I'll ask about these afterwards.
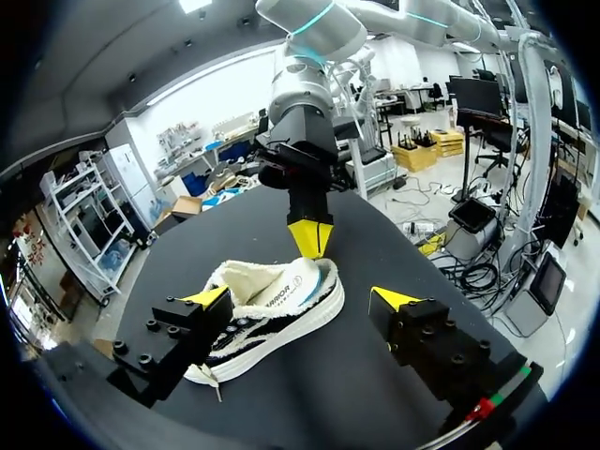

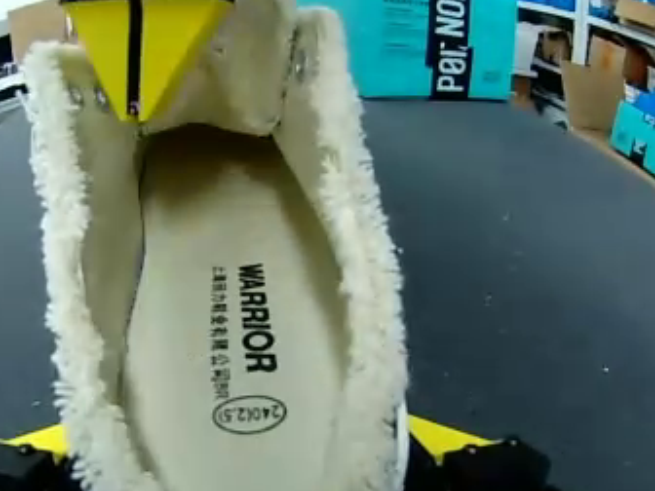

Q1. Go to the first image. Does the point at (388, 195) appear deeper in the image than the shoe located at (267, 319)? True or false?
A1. True

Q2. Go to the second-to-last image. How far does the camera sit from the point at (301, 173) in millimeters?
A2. 213

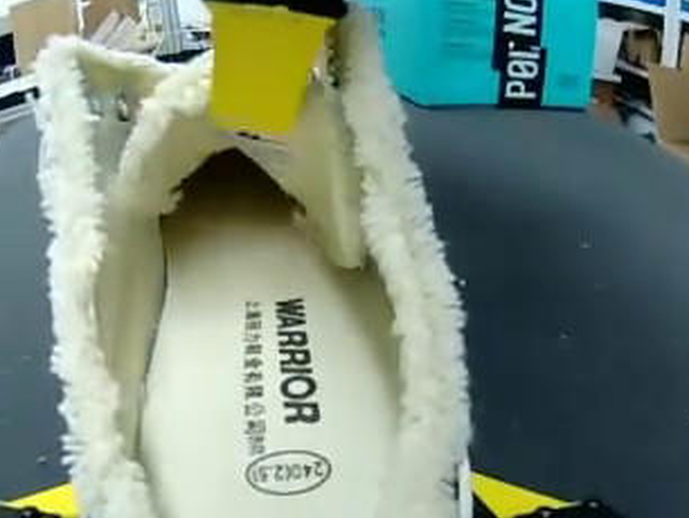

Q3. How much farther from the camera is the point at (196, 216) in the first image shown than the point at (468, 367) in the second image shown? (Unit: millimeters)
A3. 529

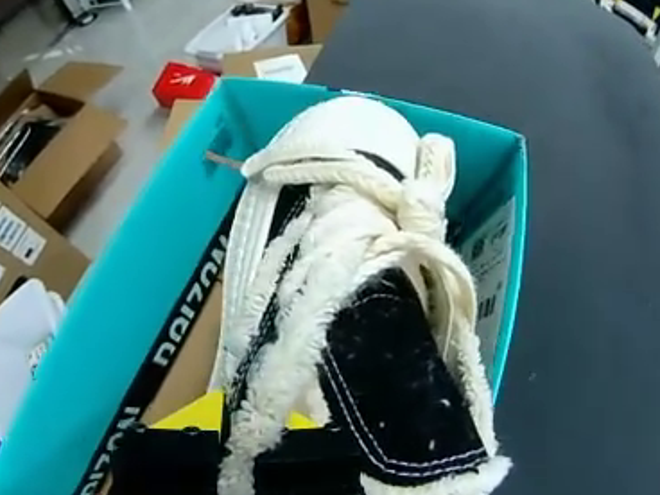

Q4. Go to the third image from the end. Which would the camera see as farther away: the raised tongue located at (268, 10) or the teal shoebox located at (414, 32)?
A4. teal shoebox

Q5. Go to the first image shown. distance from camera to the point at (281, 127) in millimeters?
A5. 228

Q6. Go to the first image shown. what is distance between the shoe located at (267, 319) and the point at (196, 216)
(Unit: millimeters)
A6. 623

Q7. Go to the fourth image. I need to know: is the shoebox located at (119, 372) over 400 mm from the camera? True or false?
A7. False

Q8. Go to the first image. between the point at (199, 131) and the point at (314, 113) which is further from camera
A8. point at (199, 131)

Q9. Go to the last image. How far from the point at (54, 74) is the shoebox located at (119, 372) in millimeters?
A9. 1773

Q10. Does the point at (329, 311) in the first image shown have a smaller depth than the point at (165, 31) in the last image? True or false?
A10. True

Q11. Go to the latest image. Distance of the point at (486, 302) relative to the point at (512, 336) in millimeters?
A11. 144

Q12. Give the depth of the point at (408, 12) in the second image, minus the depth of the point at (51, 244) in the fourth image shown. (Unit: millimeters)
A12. -598

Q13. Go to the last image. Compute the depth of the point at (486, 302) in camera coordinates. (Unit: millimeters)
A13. 194

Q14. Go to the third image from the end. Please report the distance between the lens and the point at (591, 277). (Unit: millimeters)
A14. 182

